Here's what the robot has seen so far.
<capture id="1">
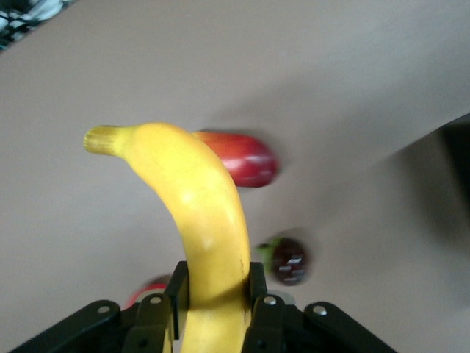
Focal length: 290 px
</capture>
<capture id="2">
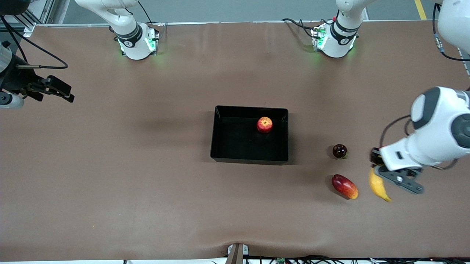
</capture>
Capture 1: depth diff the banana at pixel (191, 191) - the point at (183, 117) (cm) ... -23.8
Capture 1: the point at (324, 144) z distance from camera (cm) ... 37.7
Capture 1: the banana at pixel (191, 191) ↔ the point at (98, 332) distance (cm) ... 6.9
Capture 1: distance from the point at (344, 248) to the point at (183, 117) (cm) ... 28.6
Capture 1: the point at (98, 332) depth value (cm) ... 10.1
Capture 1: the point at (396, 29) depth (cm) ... 35.0
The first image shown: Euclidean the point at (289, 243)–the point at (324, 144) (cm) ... 13.8
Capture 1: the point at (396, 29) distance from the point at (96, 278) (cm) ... 53.3
